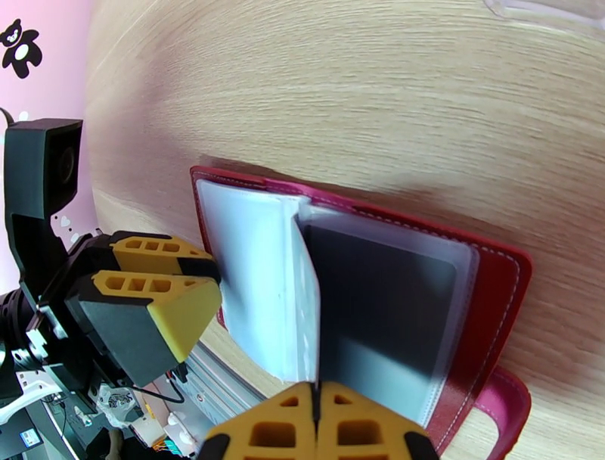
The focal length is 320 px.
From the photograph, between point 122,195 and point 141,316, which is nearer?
point 141,316

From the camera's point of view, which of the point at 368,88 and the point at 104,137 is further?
the point at 104,137

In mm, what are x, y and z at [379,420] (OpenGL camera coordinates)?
(16, -44, -67)

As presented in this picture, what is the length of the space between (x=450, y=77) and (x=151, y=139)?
0.685 feet

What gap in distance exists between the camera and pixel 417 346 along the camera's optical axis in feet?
0.311

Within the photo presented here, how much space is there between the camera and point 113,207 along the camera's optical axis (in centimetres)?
34.9

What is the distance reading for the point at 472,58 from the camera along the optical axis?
0.064 metres

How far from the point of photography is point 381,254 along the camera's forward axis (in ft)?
0.313

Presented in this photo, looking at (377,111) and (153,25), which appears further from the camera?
(153,25)

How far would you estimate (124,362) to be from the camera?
0.125 metres

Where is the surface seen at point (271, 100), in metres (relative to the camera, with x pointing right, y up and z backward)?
(-0.017, 0.053, -0.115)

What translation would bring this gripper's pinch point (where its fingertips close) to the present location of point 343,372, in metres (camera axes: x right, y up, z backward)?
(0.010, -0.006, -0.032)

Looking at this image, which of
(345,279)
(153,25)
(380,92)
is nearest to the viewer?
(380,92)

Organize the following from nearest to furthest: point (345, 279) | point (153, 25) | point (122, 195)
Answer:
1. point (345, 279)
2. point (153, 25)
3. point (122, 195)

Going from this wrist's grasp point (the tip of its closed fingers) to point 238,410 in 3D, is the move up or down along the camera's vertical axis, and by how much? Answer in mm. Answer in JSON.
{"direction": "down", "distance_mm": 111}

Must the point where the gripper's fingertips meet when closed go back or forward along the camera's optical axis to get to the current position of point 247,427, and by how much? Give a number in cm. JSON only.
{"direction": "back", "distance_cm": 2.6}

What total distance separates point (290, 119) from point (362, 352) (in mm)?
90

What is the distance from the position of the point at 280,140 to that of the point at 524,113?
0.087 metres

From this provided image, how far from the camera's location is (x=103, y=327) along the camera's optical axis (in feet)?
0.373

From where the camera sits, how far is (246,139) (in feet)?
0.431

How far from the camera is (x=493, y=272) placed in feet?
0.241

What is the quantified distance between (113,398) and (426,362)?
984 millimetres

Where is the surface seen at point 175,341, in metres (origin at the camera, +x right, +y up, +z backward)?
(-0.062, -0.047, -0.128)

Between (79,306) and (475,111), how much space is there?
16.6 centimetres

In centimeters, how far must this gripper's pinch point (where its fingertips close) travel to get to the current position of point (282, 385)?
10.0

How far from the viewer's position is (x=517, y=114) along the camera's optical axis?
0.062m

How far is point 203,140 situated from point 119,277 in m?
0.082
